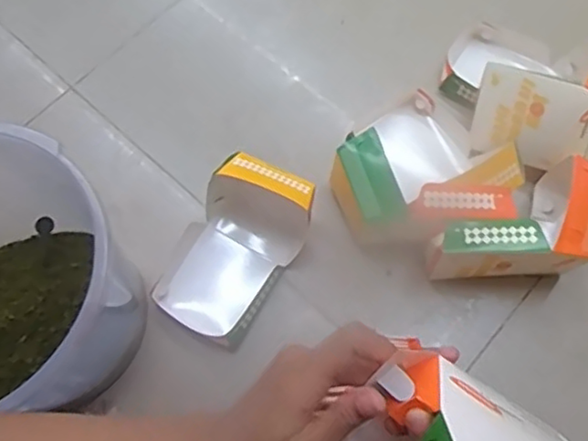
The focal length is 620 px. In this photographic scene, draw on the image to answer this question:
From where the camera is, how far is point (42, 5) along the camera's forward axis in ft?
2.811

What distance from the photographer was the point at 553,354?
27.04 inches

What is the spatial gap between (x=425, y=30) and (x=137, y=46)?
1.276ft

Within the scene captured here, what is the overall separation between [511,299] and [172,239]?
391 mm

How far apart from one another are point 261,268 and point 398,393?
395mm

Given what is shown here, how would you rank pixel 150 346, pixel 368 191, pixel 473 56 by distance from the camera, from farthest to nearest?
pixel 473 56 → pixel 150 346 → pixel 368 191

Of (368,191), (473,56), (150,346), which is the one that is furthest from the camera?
(473,56)

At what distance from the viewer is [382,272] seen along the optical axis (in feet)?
2.361

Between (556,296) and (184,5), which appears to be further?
(184,5)

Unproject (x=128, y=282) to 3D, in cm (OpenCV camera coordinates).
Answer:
(-18.1, 6.7, 69.9)

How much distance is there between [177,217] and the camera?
2.370 feet

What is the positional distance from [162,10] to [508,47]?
1.536ft

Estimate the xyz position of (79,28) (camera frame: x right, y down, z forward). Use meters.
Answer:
(-0.289, -0.260, 0.842)

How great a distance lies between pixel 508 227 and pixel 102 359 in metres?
0.415

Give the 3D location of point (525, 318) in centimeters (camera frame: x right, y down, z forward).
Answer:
(26.0, 10.9, 69.6)

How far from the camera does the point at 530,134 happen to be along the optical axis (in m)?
0.684

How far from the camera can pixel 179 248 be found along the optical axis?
0.715 meters

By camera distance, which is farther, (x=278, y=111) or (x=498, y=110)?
(x=278, y=111)

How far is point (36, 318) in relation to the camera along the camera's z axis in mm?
628

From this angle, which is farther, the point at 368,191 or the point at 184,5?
the point at 184,5

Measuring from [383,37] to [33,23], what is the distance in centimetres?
47.6

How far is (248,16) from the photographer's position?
0.834 m

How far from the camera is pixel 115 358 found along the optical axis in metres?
0.648
